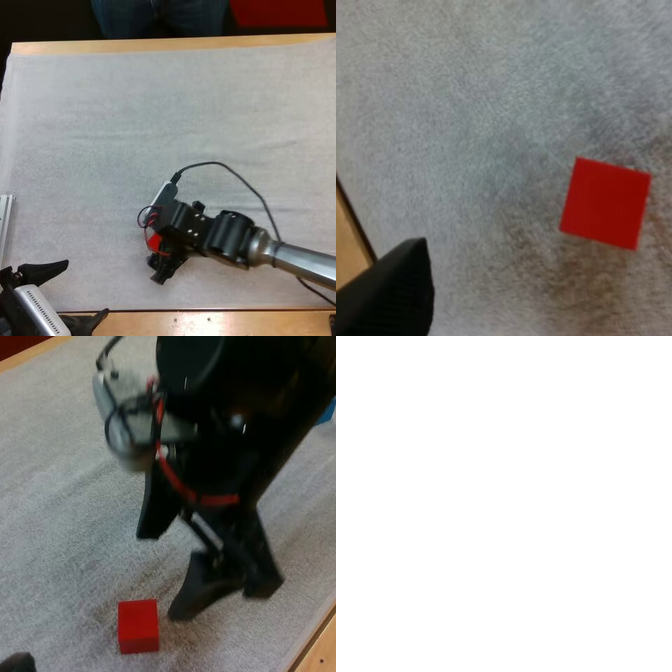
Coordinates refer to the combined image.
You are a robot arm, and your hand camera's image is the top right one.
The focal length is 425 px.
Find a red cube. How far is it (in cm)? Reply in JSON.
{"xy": [604, 202], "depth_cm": 21.1}
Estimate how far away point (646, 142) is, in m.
0.249
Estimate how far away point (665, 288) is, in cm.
23.7
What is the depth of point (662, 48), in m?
0.256
